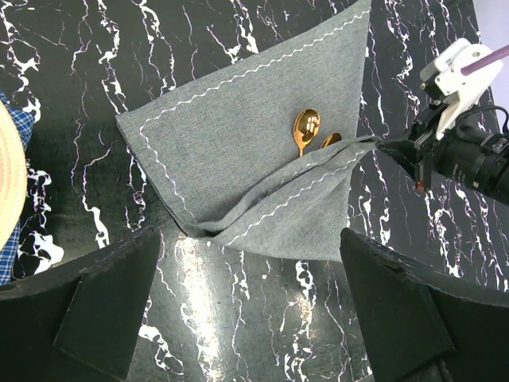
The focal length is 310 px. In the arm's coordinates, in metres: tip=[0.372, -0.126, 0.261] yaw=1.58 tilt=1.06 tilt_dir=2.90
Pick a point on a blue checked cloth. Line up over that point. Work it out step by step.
Blue checked cloth: pixel (11, 239)
Going straight down, the gripper lands at: (168, 235)
Gap right in the picture ≈ -0.132 m
Gap up in the picture ≈ -0.006 m
Picture right, in the arm's axes = (cos(yaw), sin(yaw)) = (cos(1.58), sin(1.58)) = (-0.009, 1.000)
Picture up, in the arm's axes = (-sin(yaw), cos(yaw)) = (-1.000, -0.009)
Move = gap right × picture right + gap up × picture up = -0.132 × (-0.009, 1.000) + (-0.006) × (-1.000, -0.009) = (0.007, -0.132) m
Target = tip + move = (0.372, -0.126) + (0.007, -0.132) = (0.379, -0.258) m
Length of the move = √(0.007² + (-0.132)²) = 0.132 m
Lined up already (within 0.02 m)? 0.132 ≥ 0.02, so no
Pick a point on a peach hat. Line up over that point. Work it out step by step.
Peach hat: pixel (8, 175)
Going straight down, the gripper lands at: (168, 235)
Gap right in the picture ≈ -0.136 m
Gap up in the picture ≈ 0.041 m
Picture right, in the arm's axes = (cos(yaw), sin(yaw)) = (cos(1.58), sin(1.58)) = (-0.009, 1.000)
Picture up, in the arm's axes = (-sin(yaw), cos(yaw)) = (-1.000, -0.009)
Move = gap right × picture right + gap up × picture up = -0.136 × (-0.009, 1.000) + 0.041 × (-1.000, -0.009) = (-0.040, -0.136) m
Target = tip + move = (0.372, -0.126) + (-0.040, -0.136) = (0.332, -0.262) m
Length of the move = √((-0.040)² + (-0.136)²) = 0.142 m
Lined up already (within 0.02 m)? 0.142 ≥ 0.02, so no
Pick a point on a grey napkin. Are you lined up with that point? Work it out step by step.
Grey napkin: pixel (223, 143)
Going straight down, the gripper lands at: (168, 235)
Gap right in the picture ≈ 0.063 m
Gap up in the picture ≈ 0.120 m
Picture right, in the arm's axes = (cos(yaw), sin(yaw)) = (cos(1.58), sin(1.58)) = (-0.009, 1.000)
Picture up, in the arm's axes = (-sin(yaw), cos(yaw)) = (-1.000, -0.009)
Move = gap right × picture right + gap up × picture up = 0.063 × (-0.009, 1.000) + 0.120 × (-1.000, -0.009) = (-0.121, 0.062) m
Target = tip + move = (0.372, -0.126) + (-0.121, 0.062) = (0.251, -0.064) m
Length of the move = √((-0.121)² + 0.062²) = 0.136 m
Lined up (within 0.02 m)? 0.136 ≥ 0.02, so no
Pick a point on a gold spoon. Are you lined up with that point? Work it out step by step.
Gold spoon: pixel (305, 127)
Going straight down, the gripper lands at: (168, 235)
Gap right in the picture ≈ 0.179 m
Gap up in the picture ≈ 0.155 m
Picture right, in the arm's axes = (cos(yaw), sin(yaw)) = (cos(1.58), sin(1.58)) = (-0.009, 1.000)
Picture up, in the arm's axes = (-sin(yaw), cos(yaw)) = (-1.000, -0.009)
Move = gap right × picture right + gap up × picture up = 0.179 × (-0.009, 1.000) + 0.155 × (-1.000, -0.009) = (-0.157, 0.178) m
Target = tip + move = (0.372, -0.126) + (-0.157, 0.178) = (0.215, 0.052) m
Length of the move = √((-0.157)² + 0.178²) = 0.237 m
Lined up (within 0.02 m)? 0.237 ≥ 0.02, so no
